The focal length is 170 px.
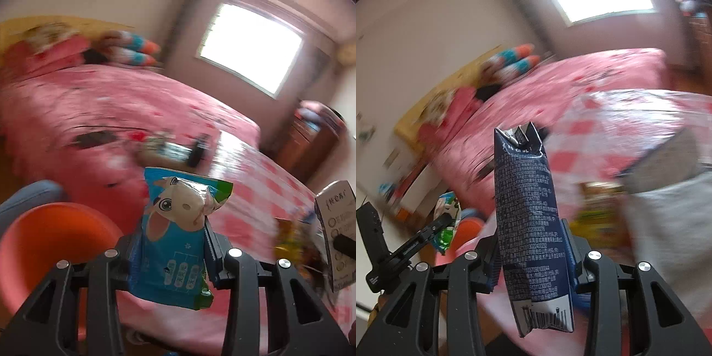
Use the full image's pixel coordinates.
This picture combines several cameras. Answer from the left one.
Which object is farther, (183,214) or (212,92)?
(212,92)

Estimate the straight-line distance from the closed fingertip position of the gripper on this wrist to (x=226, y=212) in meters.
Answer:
0.156

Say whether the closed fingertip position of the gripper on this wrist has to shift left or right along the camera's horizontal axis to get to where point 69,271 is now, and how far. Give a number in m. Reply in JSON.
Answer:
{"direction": "left", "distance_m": 0.043}

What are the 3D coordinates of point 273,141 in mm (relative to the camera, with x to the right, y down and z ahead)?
(1558, -602, 2367)

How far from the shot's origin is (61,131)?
15.66 inches

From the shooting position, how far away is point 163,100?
907 mm

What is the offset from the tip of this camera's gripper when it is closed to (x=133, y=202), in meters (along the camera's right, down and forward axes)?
(-0.083, 0.013, 0.189)

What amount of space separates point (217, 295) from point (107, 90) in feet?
3.258

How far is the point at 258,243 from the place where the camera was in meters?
0.235

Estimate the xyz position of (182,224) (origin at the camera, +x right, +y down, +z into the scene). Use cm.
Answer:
(0.3, 2.7, 9.4)

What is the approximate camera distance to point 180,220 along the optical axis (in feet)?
0.312

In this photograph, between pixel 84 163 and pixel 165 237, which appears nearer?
pixel 165 237

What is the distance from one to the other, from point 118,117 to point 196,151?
35.8 cm

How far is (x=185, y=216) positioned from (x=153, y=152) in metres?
0.362

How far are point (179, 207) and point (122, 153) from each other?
36.7 cm

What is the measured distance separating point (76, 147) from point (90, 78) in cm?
82.9

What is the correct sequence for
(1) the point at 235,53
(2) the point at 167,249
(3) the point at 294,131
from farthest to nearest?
(1) the point at 235,53, (3) the point at 294,131, (2) the point at 167,249

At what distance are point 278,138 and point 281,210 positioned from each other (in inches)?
97.67

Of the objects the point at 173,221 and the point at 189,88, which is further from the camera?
the point at 189,88

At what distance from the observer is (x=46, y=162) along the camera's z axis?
35.5 centimetres

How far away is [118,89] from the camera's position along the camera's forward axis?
831 millimetres

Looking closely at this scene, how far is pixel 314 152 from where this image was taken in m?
1.270

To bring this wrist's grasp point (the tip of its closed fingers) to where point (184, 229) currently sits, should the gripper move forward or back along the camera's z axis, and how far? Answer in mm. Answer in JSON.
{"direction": "back", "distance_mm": 37}

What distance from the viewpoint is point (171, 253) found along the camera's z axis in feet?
0.287

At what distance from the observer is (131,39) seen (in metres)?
1.282

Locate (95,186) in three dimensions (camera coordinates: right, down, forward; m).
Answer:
(-0.178, 0.019, 0.330)

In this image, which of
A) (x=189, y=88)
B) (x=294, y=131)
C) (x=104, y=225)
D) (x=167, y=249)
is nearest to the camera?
(x=167, y=249)
